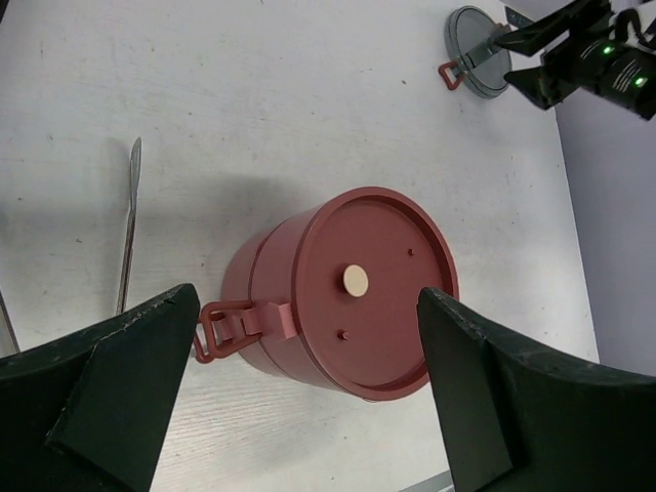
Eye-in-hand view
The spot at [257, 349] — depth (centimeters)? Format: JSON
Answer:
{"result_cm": 30.4}
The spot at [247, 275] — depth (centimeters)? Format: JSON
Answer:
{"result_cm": 30.5}
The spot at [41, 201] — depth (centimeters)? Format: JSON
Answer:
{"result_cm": 29.3}
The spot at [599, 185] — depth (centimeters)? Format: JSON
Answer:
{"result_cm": 71.5}
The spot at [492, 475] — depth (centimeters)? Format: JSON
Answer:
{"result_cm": 8.5}
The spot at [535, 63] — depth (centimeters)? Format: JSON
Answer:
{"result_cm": 71.0}
